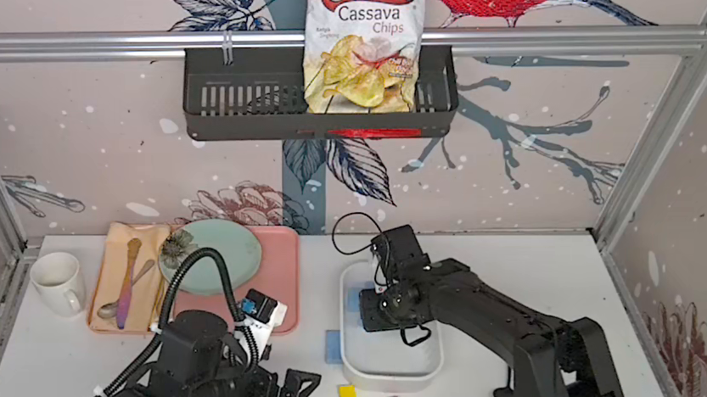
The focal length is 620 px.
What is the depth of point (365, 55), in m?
0.88
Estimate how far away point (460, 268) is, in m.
0.80
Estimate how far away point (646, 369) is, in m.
1.04
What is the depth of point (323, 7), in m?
0.86
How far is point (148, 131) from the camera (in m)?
1.09
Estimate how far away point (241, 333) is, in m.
0.70
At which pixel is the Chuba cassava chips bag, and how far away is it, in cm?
(366, 0), 84.3 cm
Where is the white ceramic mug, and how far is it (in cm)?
(55, 276), 107.0 cm
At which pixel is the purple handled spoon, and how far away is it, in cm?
(134, 244), 121.5 cm
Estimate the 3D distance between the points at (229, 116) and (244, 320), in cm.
38.8
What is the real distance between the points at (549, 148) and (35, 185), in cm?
95.9
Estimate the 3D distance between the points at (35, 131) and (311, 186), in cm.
50.9
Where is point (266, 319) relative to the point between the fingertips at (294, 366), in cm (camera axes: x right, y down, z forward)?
-3.5, -6.7, -9.4
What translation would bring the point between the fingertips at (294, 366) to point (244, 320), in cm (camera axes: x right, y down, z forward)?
-6.1, -6.8, -12.1
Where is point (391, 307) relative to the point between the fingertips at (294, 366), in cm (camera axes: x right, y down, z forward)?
14.4, -7.6, 8.7
